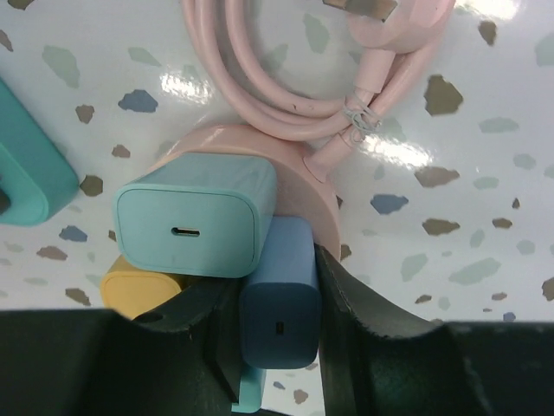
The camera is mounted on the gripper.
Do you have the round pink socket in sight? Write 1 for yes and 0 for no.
1
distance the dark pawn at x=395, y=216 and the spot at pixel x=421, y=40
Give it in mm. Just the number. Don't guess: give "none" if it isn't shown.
none
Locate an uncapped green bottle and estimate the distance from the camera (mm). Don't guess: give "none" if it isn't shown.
none
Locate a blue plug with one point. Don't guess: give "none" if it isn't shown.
x=279, y=299
